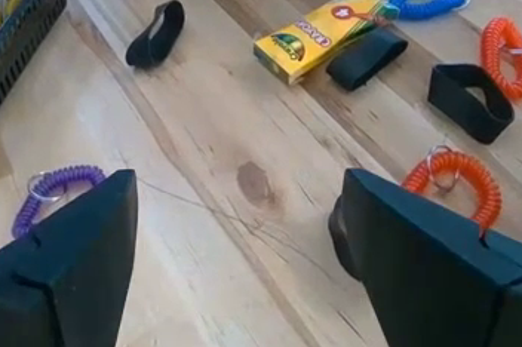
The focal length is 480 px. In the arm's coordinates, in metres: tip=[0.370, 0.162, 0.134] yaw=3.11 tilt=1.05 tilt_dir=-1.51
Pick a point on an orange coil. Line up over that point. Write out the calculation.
Orange coil: pixel (501, 36)
Going straight down, the gripper lands at: (275, 340)
Error right in the image ≈ 0.163 m
Error up in the image ≈ 0.179 m
Image right, in the arm's axes = (cos(yaw), sin(yaw)) = (cos(3.11), sin(3.11)) = (-1.000, 0.032)
Image up, in the arm's axes = (-sin(yaw), cos(yaw)) = (-0.032, -1.000)
Move = error right * image right + error up * image up = 0.163 * (-1.000, 0.032) + 0.179 * (-0.032, -1.000) = (-0.169, -0.174) m
Target = tip + move = (0.370, 0.162) + (-0.169, -0.174) = (0.201, -0.012) m
Distance to move = sqrt((-0.169)^2 + (-0.174)^2) = 0.243 m
Lined up to begin with (within 0.02 m)? 0.243 >= 0.02, so no
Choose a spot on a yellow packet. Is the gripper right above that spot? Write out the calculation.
Yellow packet: pixel (304, 43)
Going straight down, the gripper lands at: (275, 340)
Error right in the image ≈ 0.034 m
Error up in the image ≈ 0.172 m
Image right, in the arm's axes = (cos(yaw), sin(yaw)) = (cos(3.11), sin(3.11)) = (-1.000, 0.032)
Image up, in the arm's axes = (-sin(yaw), cos(yaw)) = (-0.032, -1.000)
Move = error right * image right + error up * image up = 0.034 * (-1.000, 0.032) + 0.172 * (-0.032, -1.000) = (-0.040, -0.171) m
Target = tip + move = (0.370, 0.162) + (-0.040, -0.171) = (0.330, -0.009) m
Distance to move = sqrt((-0.040)^2 + (-0.171)^2) = 0.176 m
Lined up (within 0.02 m)? 0.176 >= 0.02, so no
